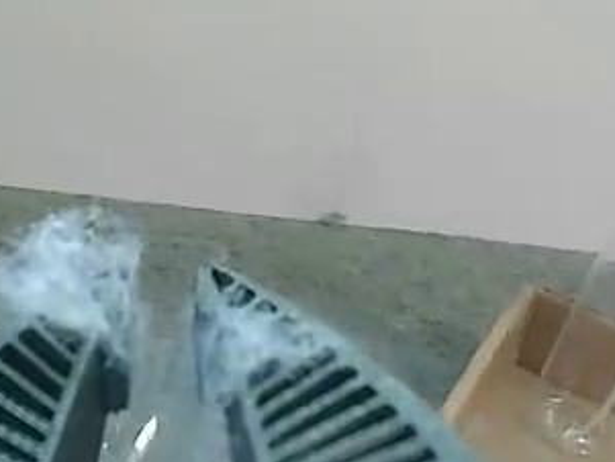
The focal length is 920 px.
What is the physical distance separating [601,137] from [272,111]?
20.7 cm

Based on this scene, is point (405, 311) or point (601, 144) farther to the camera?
point (601, 144)

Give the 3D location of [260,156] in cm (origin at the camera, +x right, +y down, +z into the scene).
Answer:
(-2.6, -4.2, 51.9)

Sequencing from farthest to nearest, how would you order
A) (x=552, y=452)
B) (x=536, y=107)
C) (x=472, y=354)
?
(x=536, y=107)
(x=472, y=354)
(x=552, y=452)

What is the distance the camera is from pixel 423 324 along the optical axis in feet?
1.577

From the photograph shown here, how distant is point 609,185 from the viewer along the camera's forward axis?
0.601m

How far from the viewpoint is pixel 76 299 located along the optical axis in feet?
0.330

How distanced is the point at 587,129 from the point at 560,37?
0.215ft

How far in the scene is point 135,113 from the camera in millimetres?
483

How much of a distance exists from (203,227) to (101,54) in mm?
110

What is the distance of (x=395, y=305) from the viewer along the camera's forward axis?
0.487m

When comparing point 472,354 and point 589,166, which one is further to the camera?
point 589,166

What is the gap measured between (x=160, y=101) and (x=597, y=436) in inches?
10.20

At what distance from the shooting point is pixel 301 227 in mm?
537

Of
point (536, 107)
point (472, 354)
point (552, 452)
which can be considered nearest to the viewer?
point (552, 452)

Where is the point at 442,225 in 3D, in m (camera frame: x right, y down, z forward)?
(0.081, -0.004, 0.580)

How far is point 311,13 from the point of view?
484mm

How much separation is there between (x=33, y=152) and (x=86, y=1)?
87 millimetres

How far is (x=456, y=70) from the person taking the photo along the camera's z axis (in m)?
0.528

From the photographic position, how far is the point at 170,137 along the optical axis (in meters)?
0.496

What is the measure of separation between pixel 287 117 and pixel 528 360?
17.4 centimetres

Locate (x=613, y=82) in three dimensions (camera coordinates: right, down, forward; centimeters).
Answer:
(17.7, -8.7, 56.2)

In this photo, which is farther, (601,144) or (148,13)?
(601,144)
